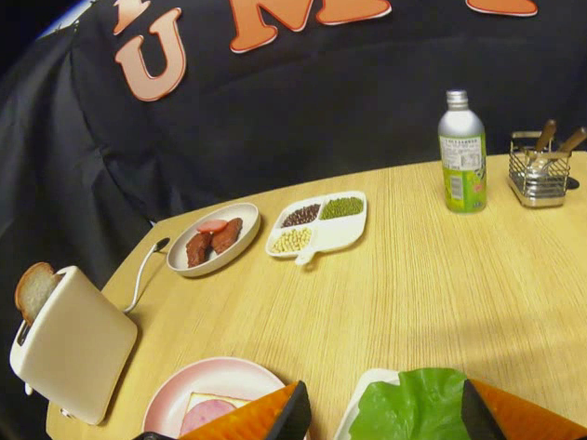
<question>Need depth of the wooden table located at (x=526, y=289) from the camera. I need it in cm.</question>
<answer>roughly 23.6 cm</answer>
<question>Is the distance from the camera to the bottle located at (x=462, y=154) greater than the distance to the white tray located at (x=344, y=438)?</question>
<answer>yes</answer>
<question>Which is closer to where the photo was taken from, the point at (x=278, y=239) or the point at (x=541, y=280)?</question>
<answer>the point at (x=541, y=280)</answer>
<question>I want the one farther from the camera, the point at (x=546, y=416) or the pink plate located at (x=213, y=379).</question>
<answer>the pink plate located at (x=213, y=379)</answer>
